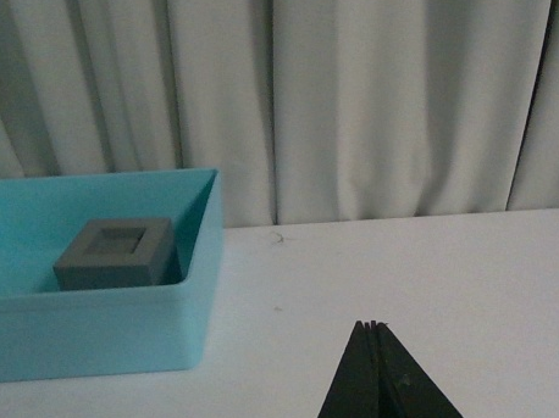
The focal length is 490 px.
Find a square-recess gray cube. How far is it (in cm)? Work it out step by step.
Position in the image: (114, 251)
Edges: (62, 256), (175, 250)
Size in pixels = √((175 - 62)² + (256 - 250)²) = 113 px
Real size ≈ 11.1 cm
Depth = focal length · real size / size in pixels = 490 · 11.1 / 113 = 48.1 cm
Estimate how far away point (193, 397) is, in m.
0.424
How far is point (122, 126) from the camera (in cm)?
57.8
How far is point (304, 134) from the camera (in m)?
0.600
